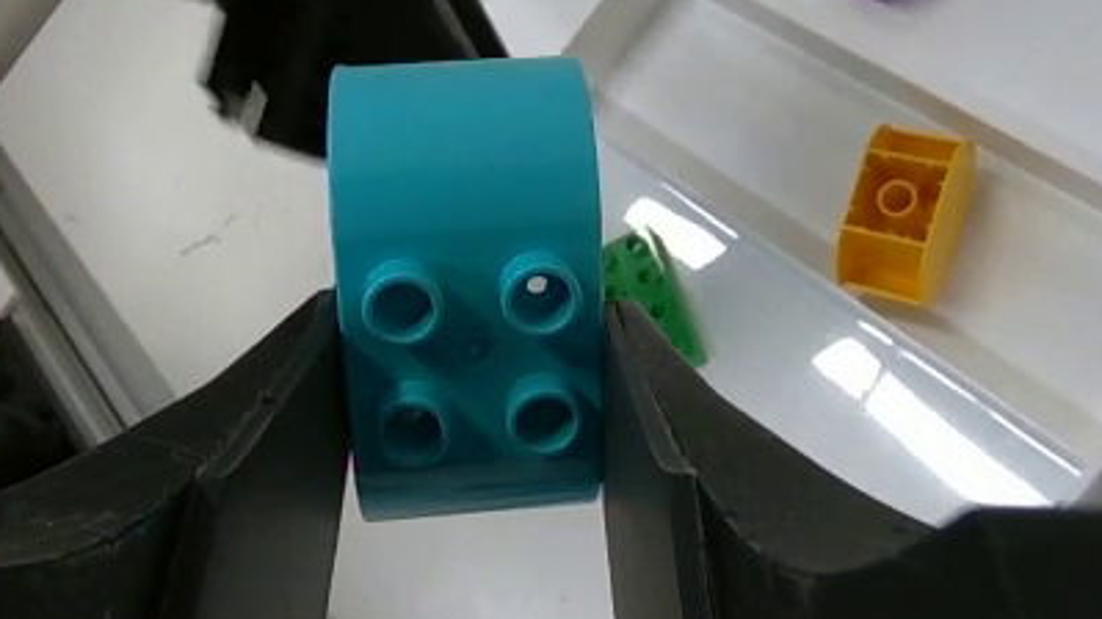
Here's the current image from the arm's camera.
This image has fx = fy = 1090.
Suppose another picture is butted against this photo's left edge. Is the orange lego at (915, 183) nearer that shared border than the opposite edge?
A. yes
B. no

B. no

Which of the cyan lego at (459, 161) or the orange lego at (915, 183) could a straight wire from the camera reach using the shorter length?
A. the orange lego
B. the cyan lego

B. the cyan lego

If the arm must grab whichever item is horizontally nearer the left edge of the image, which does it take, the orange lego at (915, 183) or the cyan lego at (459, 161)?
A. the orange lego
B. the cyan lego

B. the cyan lego

